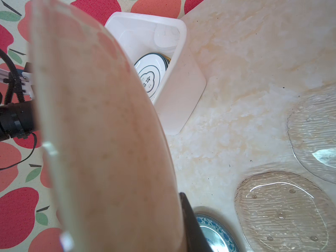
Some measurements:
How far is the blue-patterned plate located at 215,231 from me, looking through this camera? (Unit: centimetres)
31.7 cm

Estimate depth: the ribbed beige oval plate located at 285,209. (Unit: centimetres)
26.3 cm

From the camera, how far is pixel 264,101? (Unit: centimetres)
30.6 cm

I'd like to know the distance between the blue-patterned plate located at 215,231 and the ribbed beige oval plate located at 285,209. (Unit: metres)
0.141 m

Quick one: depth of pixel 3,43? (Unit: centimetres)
49.6 cm

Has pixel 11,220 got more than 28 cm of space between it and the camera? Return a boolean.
true

